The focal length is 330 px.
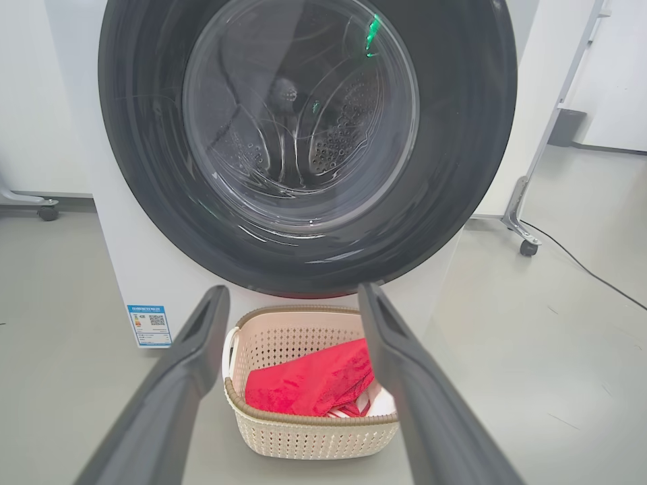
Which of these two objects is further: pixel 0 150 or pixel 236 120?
pixel 0 150

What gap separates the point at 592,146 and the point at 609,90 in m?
0.472

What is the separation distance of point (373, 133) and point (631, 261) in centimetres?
125.1

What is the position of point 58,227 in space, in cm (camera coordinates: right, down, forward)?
(-79.3, -4.4, 91.6)

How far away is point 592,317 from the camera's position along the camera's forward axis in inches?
35.53

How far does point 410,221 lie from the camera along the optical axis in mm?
461

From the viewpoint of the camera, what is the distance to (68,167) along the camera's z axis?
0.973 m

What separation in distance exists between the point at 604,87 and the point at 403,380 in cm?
390.9

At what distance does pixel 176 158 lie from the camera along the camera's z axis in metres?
0.433

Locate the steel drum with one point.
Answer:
(339, 132)

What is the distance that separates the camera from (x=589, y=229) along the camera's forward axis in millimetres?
1422

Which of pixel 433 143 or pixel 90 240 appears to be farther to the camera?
pixel 90 240

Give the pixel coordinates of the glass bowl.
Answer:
(299, 107)

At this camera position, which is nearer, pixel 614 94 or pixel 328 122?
pixel 328 122

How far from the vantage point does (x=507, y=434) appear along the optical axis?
575 millimetres

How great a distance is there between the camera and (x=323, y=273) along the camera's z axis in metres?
0.486

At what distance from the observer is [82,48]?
13.96 inches

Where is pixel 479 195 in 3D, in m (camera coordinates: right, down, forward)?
(0.179, -0.055, 0.403)

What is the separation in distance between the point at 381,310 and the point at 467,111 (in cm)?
36.4
